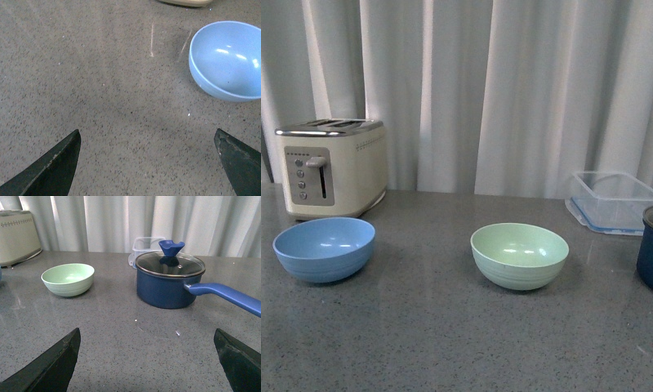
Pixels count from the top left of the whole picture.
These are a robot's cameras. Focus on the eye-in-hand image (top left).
Prompt: Does the blue bowl at [228, 61] sit on the left-hand side of the gripper in this picture?
(1) Yes
(2) No
Response: 2

Prompt: How far should I advance the hand so its fingertips are level with the blue bowl at [228, 61]?
(1) 21 cm
(2) 12 cm
(3) 37 cm
(4) 6 cm
Response: 1

